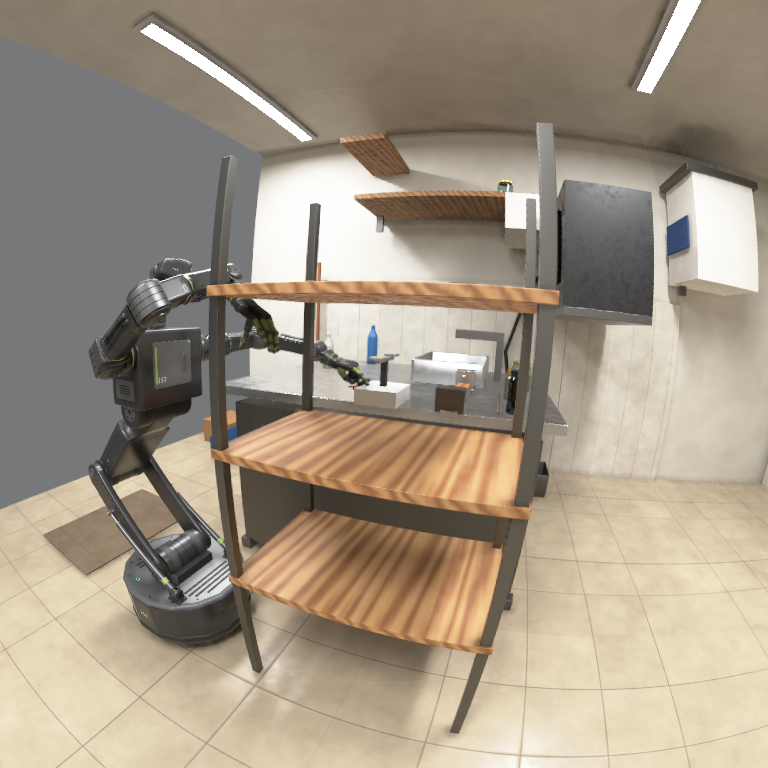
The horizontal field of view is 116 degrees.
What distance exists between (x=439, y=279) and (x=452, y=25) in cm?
203.6

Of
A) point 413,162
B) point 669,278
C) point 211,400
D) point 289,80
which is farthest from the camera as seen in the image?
point 413,162

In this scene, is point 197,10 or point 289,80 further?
point 289,80

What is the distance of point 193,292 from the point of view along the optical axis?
80.4cm

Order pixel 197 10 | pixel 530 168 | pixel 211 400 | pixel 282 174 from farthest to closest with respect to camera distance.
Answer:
pixel 282 174 > pixel 530 168 > pixel 197 10 > pixel 211 400

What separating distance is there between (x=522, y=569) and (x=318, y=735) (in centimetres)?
130.2

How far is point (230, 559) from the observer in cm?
92.6

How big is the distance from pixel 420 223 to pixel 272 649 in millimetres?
3178

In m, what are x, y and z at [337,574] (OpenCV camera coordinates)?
(-0.137, 0.559, 1.009)

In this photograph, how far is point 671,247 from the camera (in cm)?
229.6

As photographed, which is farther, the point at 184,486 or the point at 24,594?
the point at 184,486

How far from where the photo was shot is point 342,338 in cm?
343.6

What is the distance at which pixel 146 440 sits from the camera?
1162 millimetres

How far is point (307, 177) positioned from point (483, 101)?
6.115ft

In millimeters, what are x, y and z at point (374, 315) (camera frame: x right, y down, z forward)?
(-84, -606, 3310)

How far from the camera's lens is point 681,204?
204.5cm

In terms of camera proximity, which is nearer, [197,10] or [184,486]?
[197,10]

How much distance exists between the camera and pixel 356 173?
3181 millimetres

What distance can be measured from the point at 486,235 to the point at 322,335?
173.5 centimetres

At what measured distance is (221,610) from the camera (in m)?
1.111

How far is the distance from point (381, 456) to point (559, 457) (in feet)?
8.588

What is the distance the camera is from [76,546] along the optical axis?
1434mm

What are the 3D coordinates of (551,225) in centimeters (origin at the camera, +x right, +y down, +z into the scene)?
(28.9, -27.4, 57.0)
